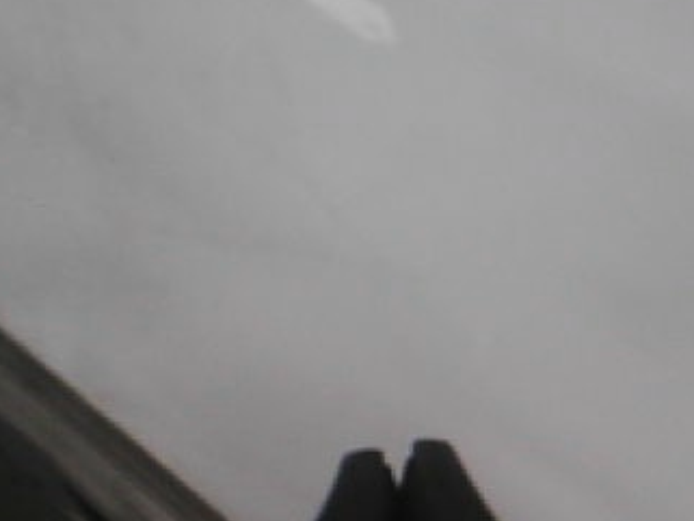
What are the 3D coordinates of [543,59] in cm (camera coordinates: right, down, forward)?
(3.8, -3.9, 20.3)

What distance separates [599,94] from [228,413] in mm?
114

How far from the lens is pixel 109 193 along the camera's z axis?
266mm

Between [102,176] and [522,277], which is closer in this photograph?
[522,277]

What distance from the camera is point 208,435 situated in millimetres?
252

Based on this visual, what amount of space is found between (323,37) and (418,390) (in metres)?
0.078

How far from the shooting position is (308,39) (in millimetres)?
230

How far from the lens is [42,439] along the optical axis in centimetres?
26.8

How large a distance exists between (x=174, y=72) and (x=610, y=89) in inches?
4.12

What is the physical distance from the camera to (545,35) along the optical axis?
20.3 centimetres

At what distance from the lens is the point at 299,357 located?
0.788 feet

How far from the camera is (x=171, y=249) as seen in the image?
263 millimetres

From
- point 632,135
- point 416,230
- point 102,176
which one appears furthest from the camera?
point 102,176

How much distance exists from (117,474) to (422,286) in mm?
92

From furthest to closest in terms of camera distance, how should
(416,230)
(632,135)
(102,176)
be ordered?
(102,176) > (416,230) > (632,135)

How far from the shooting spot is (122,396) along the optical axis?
0.265 metres

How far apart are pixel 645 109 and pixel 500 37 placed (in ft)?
0.107

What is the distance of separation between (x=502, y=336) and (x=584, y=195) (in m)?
0.033

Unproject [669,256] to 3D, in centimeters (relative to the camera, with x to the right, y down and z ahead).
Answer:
(6.0, -0.1, 19.4)

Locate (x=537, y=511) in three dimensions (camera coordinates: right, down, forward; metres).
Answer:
(0.038, 0.050, 0.211)

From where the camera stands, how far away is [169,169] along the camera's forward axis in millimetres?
253

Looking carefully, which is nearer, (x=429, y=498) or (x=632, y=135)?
(x=429, y=498)

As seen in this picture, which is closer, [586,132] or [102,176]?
[586,132]
